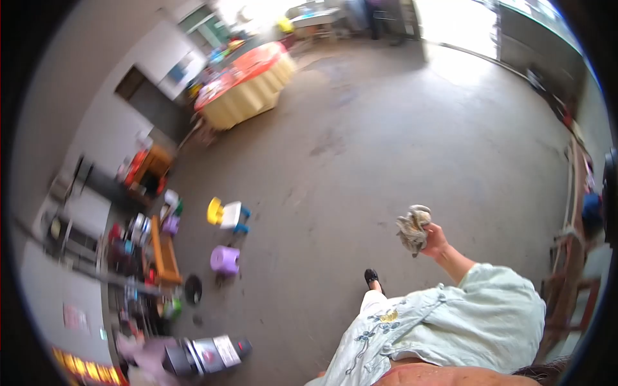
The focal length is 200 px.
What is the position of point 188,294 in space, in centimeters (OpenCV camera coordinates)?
(-153.4, 117.9, 184.6)

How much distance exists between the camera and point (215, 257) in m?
1.692

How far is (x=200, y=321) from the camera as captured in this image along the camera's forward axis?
1.588m

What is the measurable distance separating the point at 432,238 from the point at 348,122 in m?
1.676

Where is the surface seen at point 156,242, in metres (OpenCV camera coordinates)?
(-2.146, 0.613, 2.018)

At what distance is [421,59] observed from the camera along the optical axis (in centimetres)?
162.4

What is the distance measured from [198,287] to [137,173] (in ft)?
10.252

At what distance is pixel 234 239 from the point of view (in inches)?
74.70

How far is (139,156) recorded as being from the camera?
2949mm

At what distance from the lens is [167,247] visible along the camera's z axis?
2285 millimetres

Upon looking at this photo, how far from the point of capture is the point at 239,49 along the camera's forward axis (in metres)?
3.209

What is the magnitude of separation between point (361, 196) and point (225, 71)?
8.395ft

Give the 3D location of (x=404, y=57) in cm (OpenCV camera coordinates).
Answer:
(103.7, -161.4, 172.0)

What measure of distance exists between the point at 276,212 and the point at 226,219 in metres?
0.501

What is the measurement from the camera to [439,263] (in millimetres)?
441

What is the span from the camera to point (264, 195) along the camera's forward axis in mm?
1971
